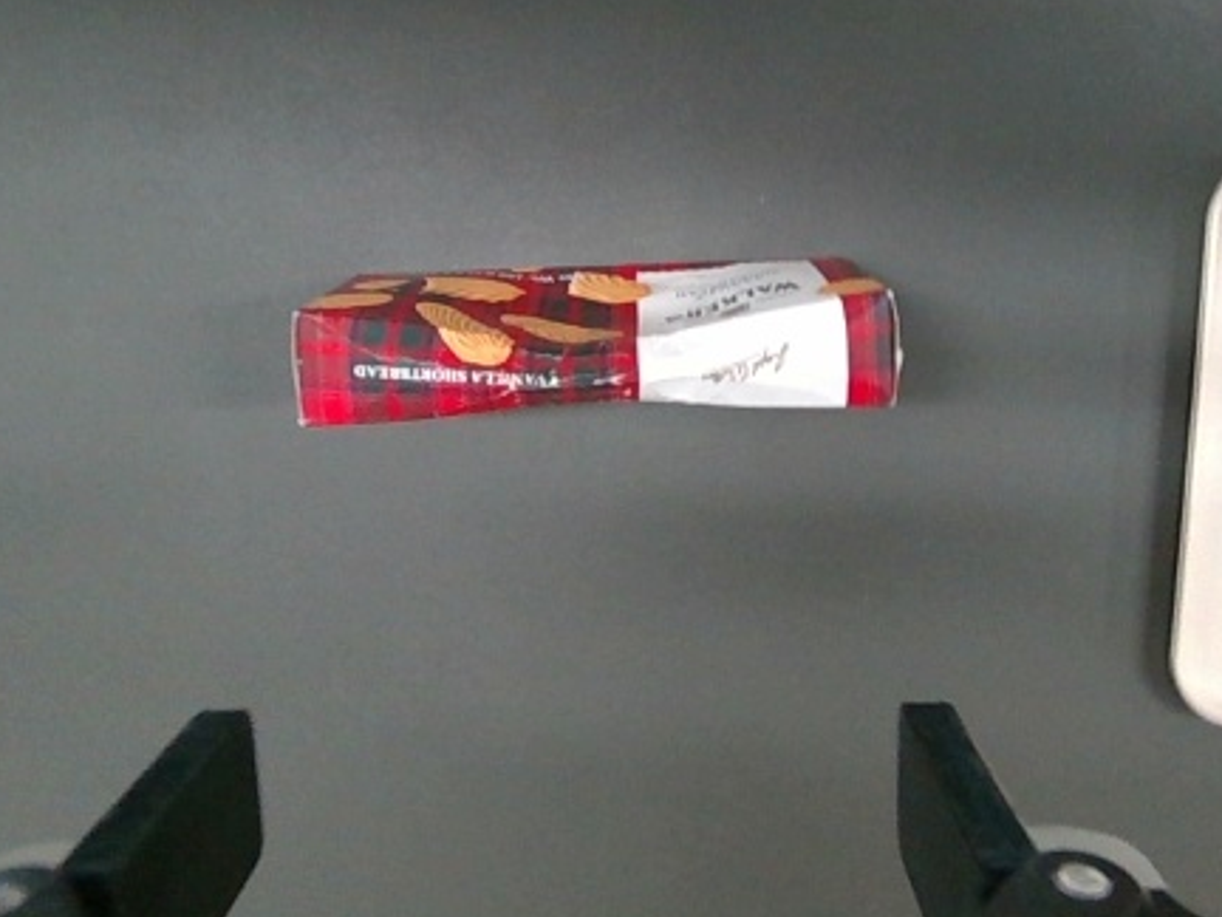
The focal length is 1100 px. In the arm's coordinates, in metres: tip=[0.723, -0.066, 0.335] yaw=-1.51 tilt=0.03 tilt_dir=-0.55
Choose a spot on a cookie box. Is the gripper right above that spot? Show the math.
Cookie box: pixel (592, 343)
Where the gripper would land: (604, 383)
Gap right in the picture: about -0.002 m
Gap up in the picture: about 0.029 m
Picture right, in the arm's axes = (cos(yaw), sin(yaw)) = (cos(-1.51), sin(-1.51)) = (0.061, -0.998)
Picture up, in the arm's axes = (-sin(yaw), cos(yaw)) = (0.998, 0.061)
Move = gap right * picture right + gap up * picture up = -0.002 * (0.061, -0.998) + 0.029 * (0.998, 0.061) = (0.029, 0.004) m
New position = tip + move = (0.723, -0.066) + (0.029, 0.004) = (0.752, -0.062) m
Length of the move = sqrt(0.029^2 + 0.004^2) = 0.029 m
Lined up (within 0.02 m)? 0.029 >= 0.02, so no
